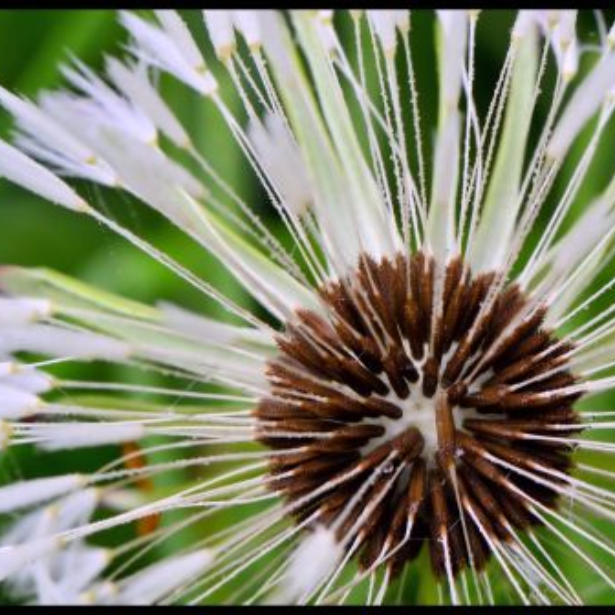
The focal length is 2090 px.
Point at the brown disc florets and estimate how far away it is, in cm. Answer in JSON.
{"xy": [420, 410], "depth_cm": 8.2}
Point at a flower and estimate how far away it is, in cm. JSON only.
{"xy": [412, 326], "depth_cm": 8.2}
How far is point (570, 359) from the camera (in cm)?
8.3
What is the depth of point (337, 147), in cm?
8.5
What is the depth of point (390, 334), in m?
0.082
